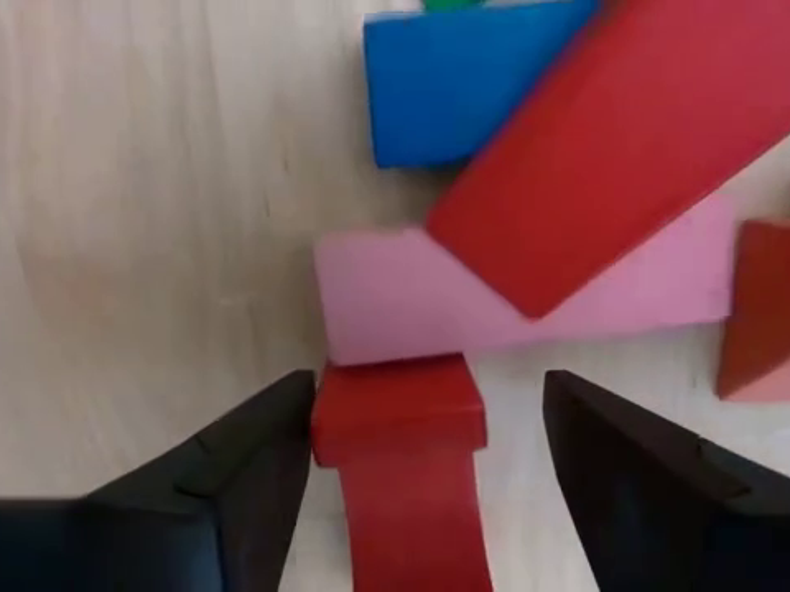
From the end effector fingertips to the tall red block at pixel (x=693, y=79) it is 7 cm.
